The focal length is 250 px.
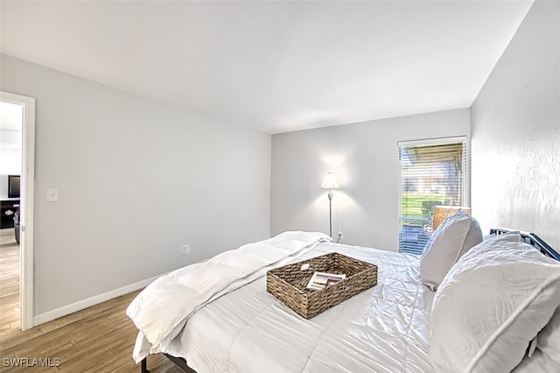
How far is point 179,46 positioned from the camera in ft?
6.18

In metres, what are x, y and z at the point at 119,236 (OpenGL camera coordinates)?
(-1.82, -0.57, -2.78)

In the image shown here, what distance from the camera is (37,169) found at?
7.25 ft

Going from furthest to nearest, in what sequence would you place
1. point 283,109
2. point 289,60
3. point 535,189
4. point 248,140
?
point 248,140, point 283,109, point 289,60, point 535,189

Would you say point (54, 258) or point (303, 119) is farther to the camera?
point (303, 119)

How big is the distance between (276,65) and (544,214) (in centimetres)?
204

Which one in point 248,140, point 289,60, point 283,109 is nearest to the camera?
point 289,60

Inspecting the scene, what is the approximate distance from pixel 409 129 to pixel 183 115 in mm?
3241

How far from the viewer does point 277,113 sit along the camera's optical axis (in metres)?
3.56

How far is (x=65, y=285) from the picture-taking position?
2.38 m

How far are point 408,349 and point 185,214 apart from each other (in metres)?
3.08

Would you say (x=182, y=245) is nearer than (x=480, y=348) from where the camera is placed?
No

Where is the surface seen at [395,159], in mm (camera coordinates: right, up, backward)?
(1723, 400, -3674)

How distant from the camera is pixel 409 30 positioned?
165 centimetres

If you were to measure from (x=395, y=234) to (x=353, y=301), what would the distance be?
2.62 metres

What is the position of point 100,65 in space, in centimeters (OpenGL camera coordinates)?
(-161, 109, -220)

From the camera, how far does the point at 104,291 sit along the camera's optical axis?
104 inches

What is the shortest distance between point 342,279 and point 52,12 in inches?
96.4

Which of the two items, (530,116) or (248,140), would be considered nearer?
(530,116)

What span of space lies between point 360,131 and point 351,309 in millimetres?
3186

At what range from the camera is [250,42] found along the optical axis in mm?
1812

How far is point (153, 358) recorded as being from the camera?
71.1 inches

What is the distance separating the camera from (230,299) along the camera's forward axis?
144cm
